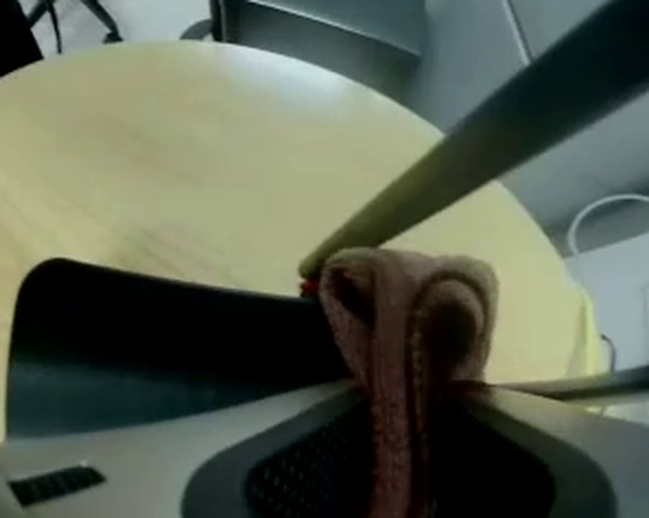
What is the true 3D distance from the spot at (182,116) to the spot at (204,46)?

A straight line from the spot at (182,116) to the spot at (204,46) would be 2.2 inches long.

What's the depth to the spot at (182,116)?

The photo places the spot at (182,116) at a depth of 7.3 inches.

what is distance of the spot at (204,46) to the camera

The photo places the spot at (204,46) at a depth of 7.6 inches.

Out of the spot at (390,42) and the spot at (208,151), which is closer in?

Comparing the spot at (390,42) and the spot at (208,151), the smaller distance from the camera belongs to the spot at (208,151).

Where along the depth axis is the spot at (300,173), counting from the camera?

The photo places the spot at (300,173) at a depth of 7.5 inches.

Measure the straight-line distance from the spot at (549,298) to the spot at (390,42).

The real-world distance between the spot at (549,298) and the spot at (390,42) is approximately 21.3 inches.

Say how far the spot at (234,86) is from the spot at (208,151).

Taking depth into account, the spot at (234,86) and the spot at (208,151) are 1.9 inches apart.

